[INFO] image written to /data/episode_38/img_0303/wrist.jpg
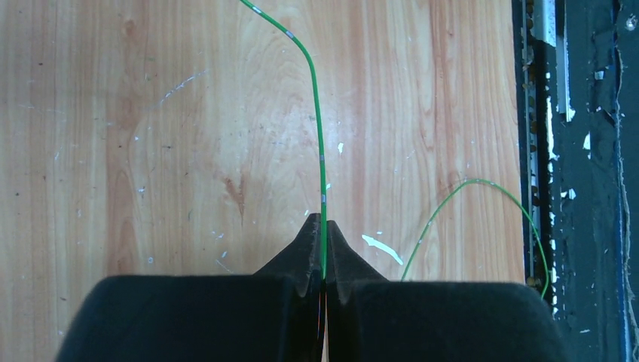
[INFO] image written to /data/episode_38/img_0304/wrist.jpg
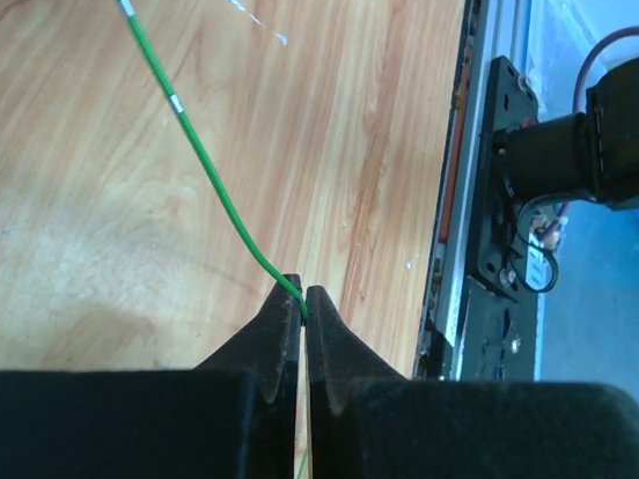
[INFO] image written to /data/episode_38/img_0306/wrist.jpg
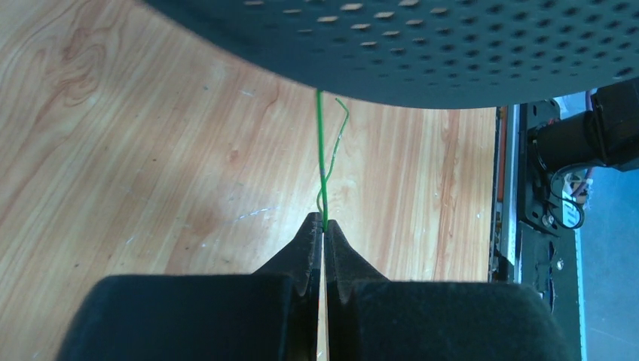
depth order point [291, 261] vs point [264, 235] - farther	point [264, 235]
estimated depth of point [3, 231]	6 inches
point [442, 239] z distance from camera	12 inches
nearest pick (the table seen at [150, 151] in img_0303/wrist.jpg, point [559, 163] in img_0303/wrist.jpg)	the table seen at [150, 151] in img_0303/wrist.jpg
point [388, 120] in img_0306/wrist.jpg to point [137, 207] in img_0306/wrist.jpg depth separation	4 inches
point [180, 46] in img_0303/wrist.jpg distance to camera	8 inches
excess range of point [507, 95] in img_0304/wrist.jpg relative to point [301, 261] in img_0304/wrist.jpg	7 inches
